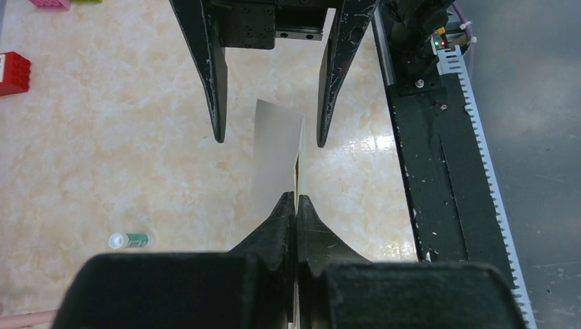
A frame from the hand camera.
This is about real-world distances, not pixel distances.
distance from the spot at (95,227) to the spot at (394,124) is roughly 50.4 centimetres
The photo places the spot at (235,207) at a depth of 45.7 centimetres.
The spot at (394,124) has a depth from the camera of 47.2 centimetres.
The distance between the lens and the spot at (27,256) is 46.3 centimetres.
